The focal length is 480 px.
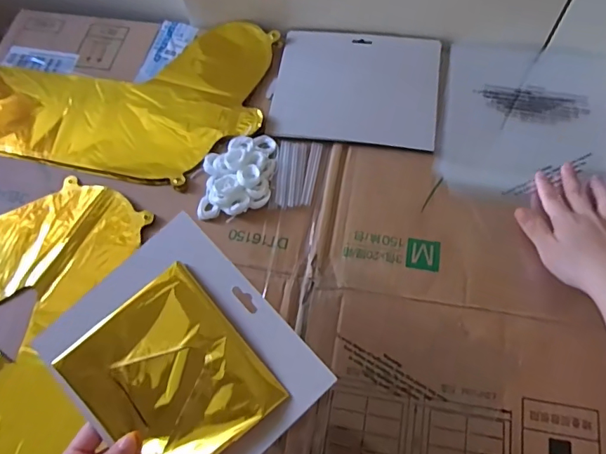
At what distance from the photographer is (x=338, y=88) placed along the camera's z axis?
587 mm

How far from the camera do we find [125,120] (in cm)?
57.9

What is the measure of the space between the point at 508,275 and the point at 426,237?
0.089 m

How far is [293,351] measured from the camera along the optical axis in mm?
372

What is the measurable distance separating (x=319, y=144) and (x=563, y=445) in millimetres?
381

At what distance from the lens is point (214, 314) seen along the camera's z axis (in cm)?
38.4

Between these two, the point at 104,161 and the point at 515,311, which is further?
the point at 104,161

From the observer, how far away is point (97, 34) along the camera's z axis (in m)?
0.658

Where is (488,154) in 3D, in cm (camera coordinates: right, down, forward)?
(20.7, -8.1, 53.9)

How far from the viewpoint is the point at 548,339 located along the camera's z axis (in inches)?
17.82

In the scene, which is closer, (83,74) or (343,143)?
(343,143)

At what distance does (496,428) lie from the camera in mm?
425

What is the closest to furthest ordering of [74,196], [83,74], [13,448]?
[13,448] → [74,196] → [83,74]

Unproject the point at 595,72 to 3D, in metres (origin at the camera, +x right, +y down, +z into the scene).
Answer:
(0.358, -0.189, 0.595)

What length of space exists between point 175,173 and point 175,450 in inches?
11.79

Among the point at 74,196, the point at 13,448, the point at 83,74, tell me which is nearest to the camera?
the point at 13,448

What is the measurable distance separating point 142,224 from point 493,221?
1.231 ft

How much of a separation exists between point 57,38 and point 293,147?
1.281ft

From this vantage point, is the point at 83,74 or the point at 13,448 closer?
the point at 13,448

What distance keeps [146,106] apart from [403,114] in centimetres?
30.6

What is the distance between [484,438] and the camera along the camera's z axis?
0.422 meters

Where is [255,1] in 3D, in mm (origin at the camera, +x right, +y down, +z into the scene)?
(-61, -291, 627)

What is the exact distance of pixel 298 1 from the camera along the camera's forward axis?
0.643 m
